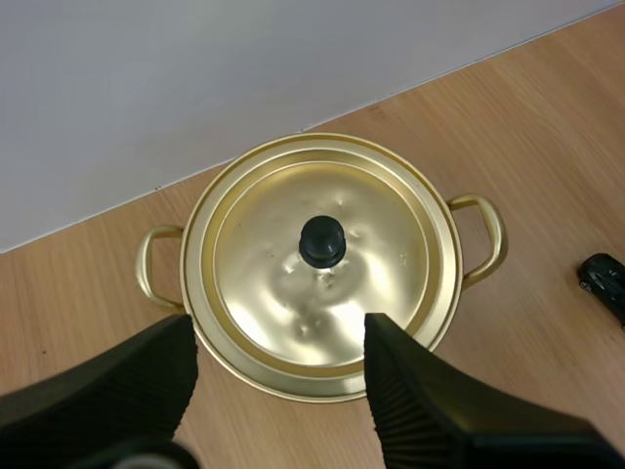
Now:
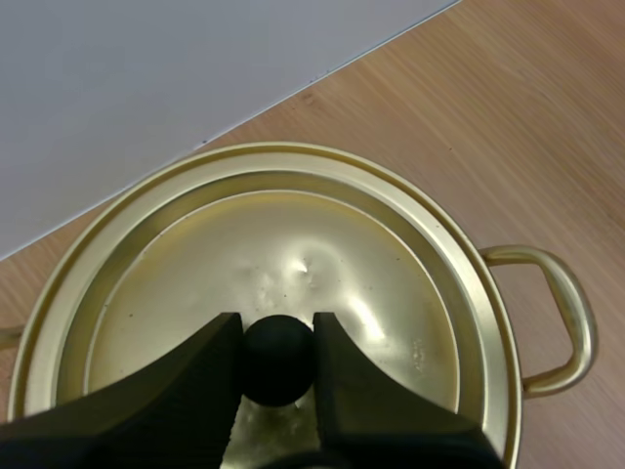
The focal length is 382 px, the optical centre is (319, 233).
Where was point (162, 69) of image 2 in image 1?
[283, 81]
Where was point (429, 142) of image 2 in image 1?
[456, 148]
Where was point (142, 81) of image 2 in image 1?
[269, 87]
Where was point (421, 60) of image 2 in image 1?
[462, 92]
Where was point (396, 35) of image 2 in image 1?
[447, 73]
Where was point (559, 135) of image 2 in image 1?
[560, 156]
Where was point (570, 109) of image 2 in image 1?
[574, 139]
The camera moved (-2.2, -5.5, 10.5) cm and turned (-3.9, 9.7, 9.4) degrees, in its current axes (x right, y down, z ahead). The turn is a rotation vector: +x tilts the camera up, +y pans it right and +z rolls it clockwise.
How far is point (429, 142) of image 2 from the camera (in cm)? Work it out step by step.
Same point in image 1: (456, 148)
Lens distortion: small
With the camera's turn undone = (456, 148) rotated by (3.9, -9.7, -9.4) degrees = (372, 109)
Disparity in x = 372 − 429 = -57 px
Pixels from centre = 372 − 319 = 53 px
Depth = (focal length × move right − pixels from centre × move ahead) / disparity = (382 × (-2.2) − 53 × 10.5) / (-57) = (-840.4 − 556.5) / (-57) = -1396.9 / (-57) = 24.5 cm
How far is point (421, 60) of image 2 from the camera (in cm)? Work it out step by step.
Same point in image 1: (462, 92)
Lens distortion: small
With the camera's turn undone = (462, 92) rotated by (3.9, -9.7, -9.4) degrees = (369, 52)
Disparity in x = 369 − 421 = -52 px
Pixels from centre = 369 − 319 = 50 px
Depth = (focal length × move right − pixels from centre × move ahead) / disparity = (382 × (-2.2) − 50 × 10.5) / (-52) = (-840.4 − 525) / (-52) = -1365.4 / (-52) = 26.3 cm
